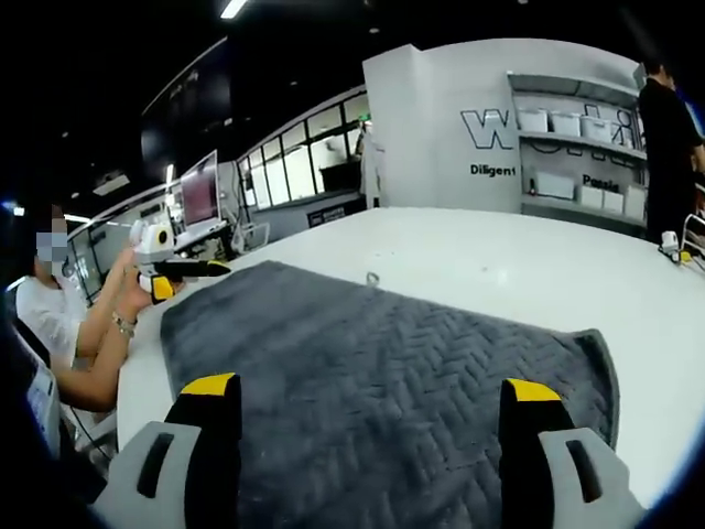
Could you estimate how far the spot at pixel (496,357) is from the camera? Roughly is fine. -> 0.19m
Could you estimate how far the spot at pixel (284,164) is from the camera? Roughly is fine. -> 4.70m
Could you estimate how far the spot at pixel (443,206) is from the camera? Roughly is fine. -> 2.48m
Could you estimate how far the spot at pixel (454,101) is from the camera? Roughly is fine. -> 1.89m
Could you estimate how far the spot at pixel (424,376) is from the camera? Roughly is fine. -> 0.19m
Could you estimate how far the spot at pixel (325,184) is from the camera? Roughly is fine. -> 4.05m
